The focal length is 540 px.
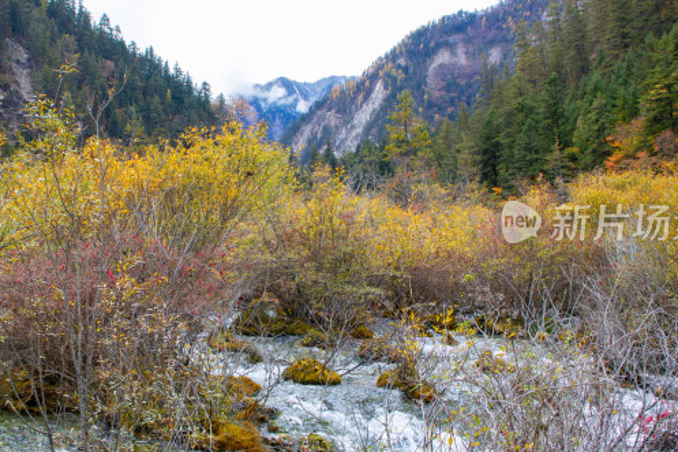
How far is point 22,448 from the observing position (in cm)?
806

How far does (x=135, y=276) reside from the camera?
7779 millimetres

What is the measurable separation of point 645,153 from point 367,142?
42272 millimetres

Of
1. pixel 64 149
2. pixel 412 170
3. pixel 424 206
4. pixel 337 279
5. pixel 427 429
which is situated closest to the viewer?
pixel 427 429

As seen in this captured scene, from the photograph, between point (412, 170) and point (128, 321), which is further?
point (412, 170)

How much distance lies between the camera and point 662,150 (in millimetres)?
39772

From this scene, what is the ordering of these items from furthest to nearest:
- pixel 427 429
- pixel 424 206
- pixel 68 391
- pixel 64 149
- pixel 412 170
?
pixel 412 170
pixel 424 206
pixel 68 391
pixel 64 149
pixel 427 429

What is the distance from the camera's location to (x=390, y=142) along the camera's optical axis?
68.9m

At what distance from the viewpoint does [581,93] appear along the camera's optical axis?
58.7 m

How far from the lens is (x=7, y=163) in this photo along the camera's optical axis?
8.99 m

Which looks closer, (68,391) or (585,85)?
(68,391)

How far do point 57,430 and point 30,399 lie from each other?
1.68 m

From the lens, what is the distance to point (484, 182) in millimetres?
58611

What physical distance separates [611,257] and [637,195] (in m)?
7.30

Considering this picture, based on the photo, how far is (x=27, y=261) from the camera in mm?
9119

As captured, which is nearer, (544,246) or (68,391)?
(68,391)

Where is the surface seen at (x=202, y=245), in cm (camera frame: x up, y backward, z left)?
(-52, -1435, 377)

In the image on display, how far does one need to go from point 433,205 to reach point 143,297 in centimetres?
2273

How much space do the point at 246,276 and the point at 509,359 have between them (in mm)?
7851

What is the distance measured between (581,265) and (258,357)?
11670mm

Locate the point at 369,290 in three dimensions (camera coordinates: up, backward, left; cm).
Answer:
(-189, -1625, -79)

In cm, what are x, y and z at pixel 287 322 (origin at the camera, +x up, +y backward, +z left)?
(-315, -1749, 176)

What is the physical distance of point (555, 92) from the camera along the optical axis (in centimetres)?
6269
